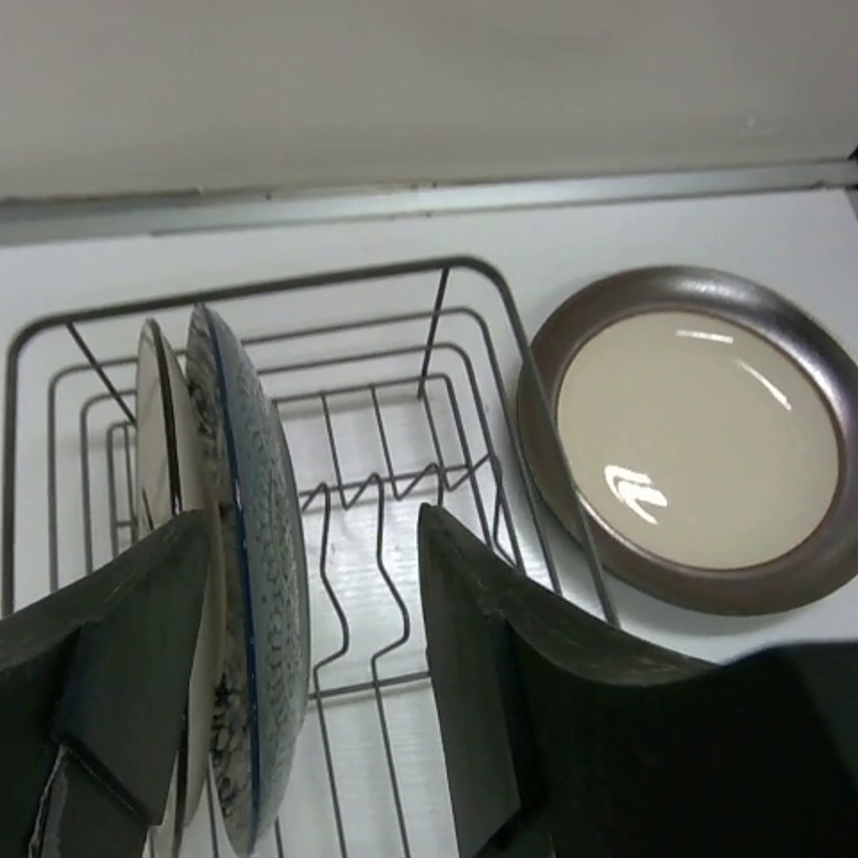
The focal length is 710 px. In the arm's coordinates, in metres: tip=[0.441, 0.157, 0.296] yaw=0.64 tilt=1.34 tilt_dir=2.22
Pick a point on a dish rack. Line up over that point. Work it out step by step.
Dish rack: at (390, 392)
Where the gripper would land: (339, 687)
Error right in the image ~ 0.034 m
Error up in the image ~ 0.178 m
Image right, in the arm's axes = (cos(yaw), sin(yaw)) = (cos(0.64), sin(0.64)) = (0.802, 0.597)
Image up, in the arm's axes = (-sin(yaw), cos(yaw)) = (-0.597, 0.802)
Move = error right * image right + error up * image up = 0.034 * (0.802, 0.597) + 0.178 * (-0.597, 0.802) = (-0.079, 0.163) m
Target = tip + move = (0.441, 0.157) + (-0.079, 0.163) = (0.362, 0.320) m
Distance to move = sqrt((-0.079)**2 + 0.163**2) = 0.181 m
Already lined up (within 0.02 m)? 0.181 >= 0.02, so no
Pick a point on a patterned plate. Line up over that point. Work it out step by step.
Patterned plate: at (258, 706)
Where the gripper would land: (339, 687)
Error right in the image ~ -0.018 m
Error up in the image ~ -0.030 m
Image right, in the arm's axes = (cos(yaw), sin(yaw)) = (cos(0.64), sin(0.64)) = (0.802, 0.597)
Image up, in the arm's axes = (-sin(yaw), cos(yaw)) = (-0.597, 0.802)
Move = error right * image right + error up * image up = -0.018 * (0.802, 0.597) + (-0.030) * (-0.597, 0.802) = (0.003, -0.035) m
Target = tip + move = (0.441, 0.157) + (0.003, -0.035) = (0.444, 0.122) m
Distance to move = sqrt(0.003**2 + (-0.035)**2) = 0.035 m
Already lined up (within 0.02 m)? 0.035 >= 0.02, so no
